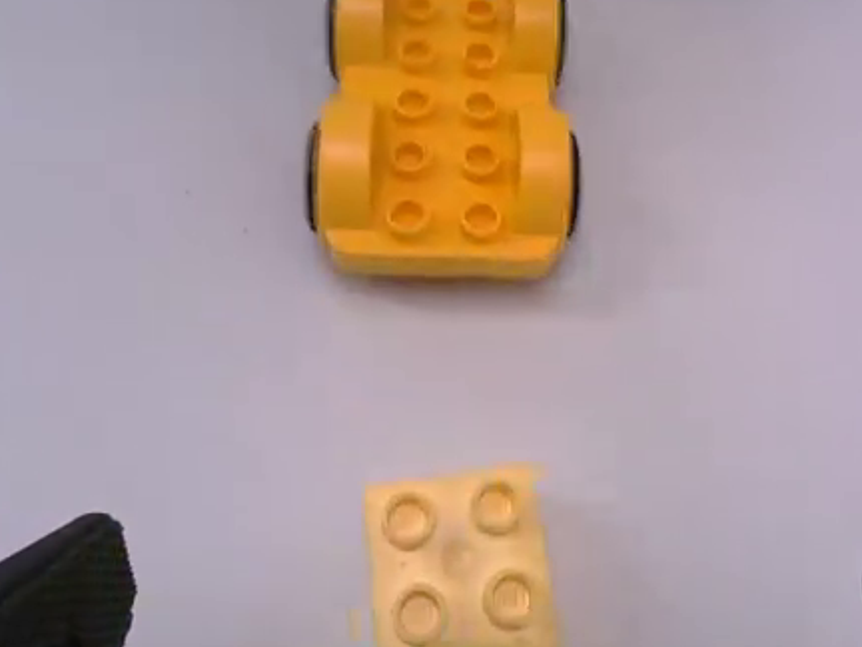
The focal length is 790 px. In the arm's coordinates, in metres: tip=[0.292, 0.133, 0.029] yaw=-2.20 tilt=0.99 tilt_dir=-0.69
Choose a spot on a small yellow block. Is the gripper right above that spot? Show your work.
Small yellow block: at (465, 580)
Where the gripper would land: (473, 605)
Gap right in the picture ≈ -0.002 m
Gap up in the picture ≈ 0.004 m
Picture right, in the arm's axes = (cos(yaw), sin(yaw)) = (cos(-2.20), sin(-2.20)) = (-0.589, -0.808)
Picture up, in the arm's axes = (-sin(yaw), cos(yaw)) = (0.808, -0.589)
Move = gap right * picture right + gap up * picture up = -0.002 * (-0.589, -0.808) + 0.004 * (0.808, -0.589) = (0.004, -0.001) m
Goal = tip + move = (0.292, 0.133) + (0.004, -0.001) = (0.296, 0.132) m
Distance to move = sqrt(0.004^2 + (-0.001)^2) = 0.004 m
Lined up (within 0.02 m)? 0.004 < 0.02, so yes
